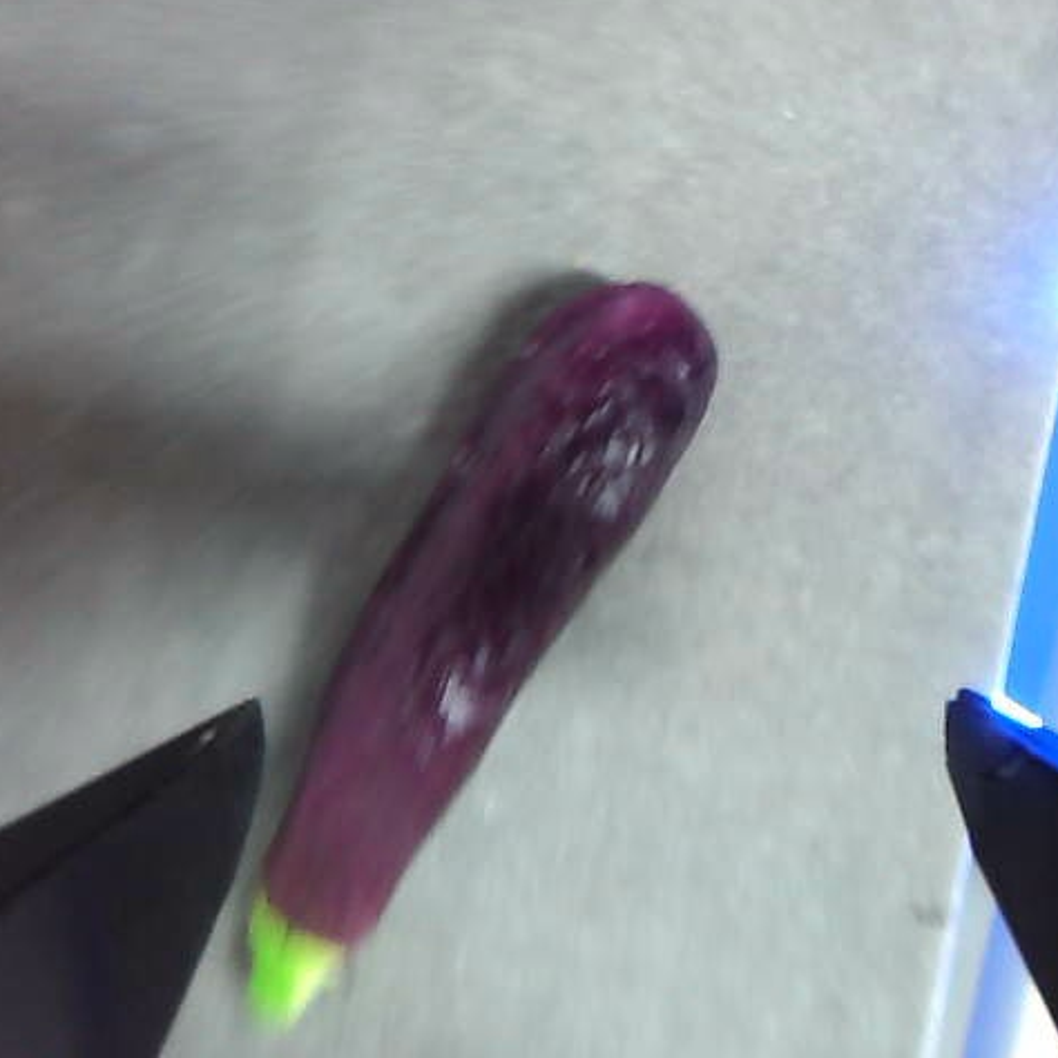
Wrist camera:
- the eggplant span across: 35 millimetres
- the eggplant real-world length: 159 millimetres
